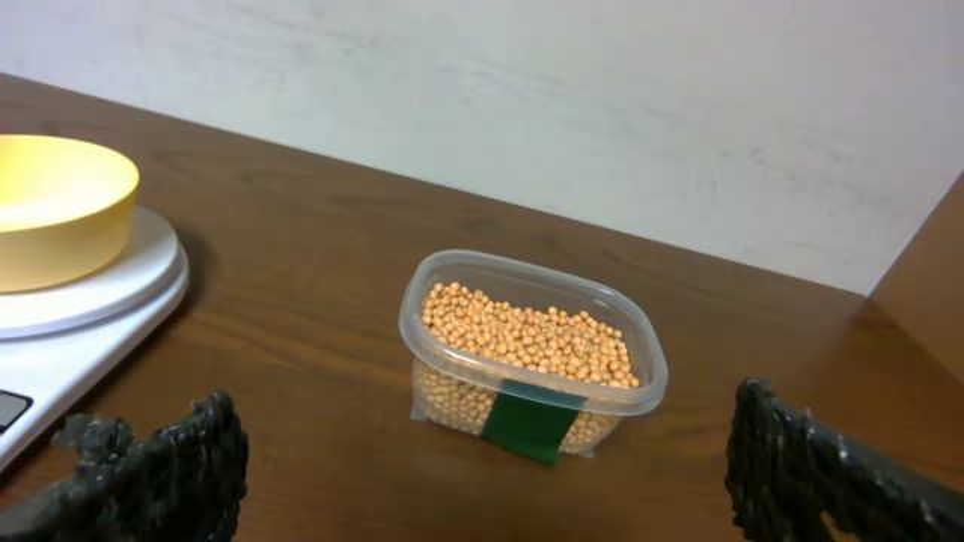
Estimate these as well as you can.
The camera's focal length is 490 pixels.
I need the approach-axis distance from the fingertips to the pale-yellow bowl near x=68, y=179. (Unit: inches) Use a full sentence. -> The forward offset of the pale-yellow bowl near x=68, y=179 from the gripper's fingertips along the tool axis is 9.2 inches.
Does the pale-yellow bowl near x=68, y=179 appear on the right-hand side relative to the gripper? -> No
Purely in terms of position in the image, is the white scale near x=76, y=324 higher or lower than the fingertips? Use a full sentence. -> In the image, the white scale near x=76, y=324 appears higher than the fingertips.
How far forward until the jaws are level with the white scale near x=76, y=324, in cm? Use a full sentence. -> The gripper's remaining advance to be level with the white scale near x=76, y=324 is 15.3 centimetres.
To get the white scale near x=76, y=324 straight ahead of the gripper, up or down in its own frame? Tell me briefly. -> Go down.
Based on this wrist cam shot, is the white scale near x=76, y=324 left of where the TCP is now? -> Yes
